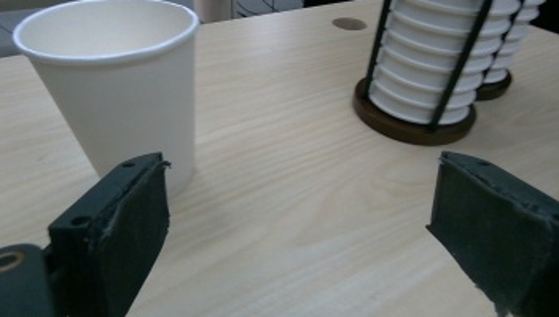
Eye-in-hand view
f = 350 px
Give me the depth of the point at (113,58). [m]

0.144 meters.

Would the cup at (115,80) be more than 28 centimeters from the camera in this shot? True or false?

False.

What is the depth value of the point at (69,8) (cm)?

18.8 centimeters.

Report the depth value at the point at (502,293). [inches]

2.7 inches.

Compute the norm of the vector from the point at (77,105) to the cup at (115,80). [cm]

3.0 centimeters.

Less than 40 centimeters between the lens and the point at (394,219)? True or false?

True.

